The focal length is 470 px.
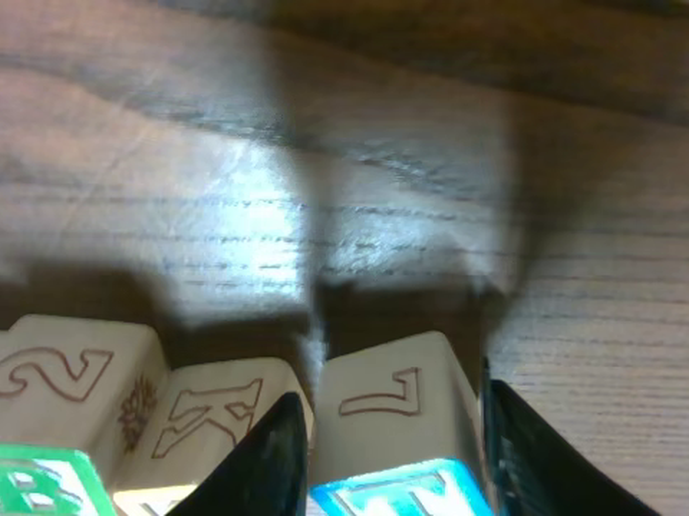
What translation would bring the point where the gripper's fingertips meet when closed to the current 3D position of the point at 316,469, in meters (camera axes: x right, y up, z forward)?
(-0.013, -0.005, -0.008)

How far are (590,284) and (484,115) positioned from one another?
0.044 metres

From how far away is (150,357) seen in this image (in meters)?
0.106

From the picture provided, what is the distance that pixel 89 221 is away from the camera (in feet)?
0.302

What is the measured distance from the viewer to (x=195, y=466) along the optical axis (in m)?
0.093

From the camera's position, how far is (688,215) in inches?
3.15

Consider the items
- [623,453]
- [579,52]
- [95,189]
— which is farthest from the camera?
[623,453]

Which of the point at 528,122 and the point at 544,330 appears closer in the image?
the point at 528,122

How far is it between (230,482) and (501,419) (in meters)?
0.045

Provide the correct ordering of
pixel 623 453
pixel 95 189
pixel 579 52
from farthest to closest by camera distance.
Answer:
pixel 623 453, pixel 95 189, pixel 579 52

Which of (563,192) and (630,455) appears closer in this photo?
(563,192)

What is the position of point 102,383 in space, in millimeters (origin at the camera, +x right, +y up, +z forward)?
(-48, -25, 97)

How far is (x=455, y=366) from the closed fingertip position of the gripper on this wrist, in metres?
0.020

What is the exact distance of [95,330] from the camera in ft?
0.347

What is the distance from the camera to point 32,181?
88 mm

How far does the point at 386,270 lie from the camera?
9.3 centimetres

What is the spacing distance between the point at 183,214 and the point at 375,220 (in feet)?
0.118

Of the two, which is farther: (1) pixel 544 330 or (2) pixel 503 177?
(1) pixel 544 330

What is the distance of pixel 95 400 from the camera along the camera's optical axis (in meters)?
0.094

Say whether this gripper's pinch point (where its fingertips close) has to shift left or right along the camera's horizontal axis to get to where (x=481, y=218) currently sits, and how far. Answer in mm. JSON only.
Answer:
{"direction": "right", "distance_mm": 18}

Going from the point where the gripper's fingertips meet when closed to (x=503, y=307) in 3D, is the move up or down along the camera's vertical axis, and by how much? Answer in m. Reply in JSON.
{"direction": "up", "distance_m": 0.024}

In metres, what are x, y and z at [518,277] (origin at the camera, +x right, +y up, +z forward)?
(0.035, -0.004, 0.091)

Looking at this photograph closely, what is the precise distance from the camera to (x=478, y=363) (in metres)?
0.107

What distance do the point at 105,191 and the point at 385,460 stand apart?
0.070 metres

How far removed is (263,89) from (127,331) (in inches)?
2.51

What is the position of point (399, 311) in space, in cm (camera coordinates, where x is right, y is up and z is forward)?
(1.2, -1.2, 9.9)

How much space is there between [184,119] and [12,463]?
0.070 m
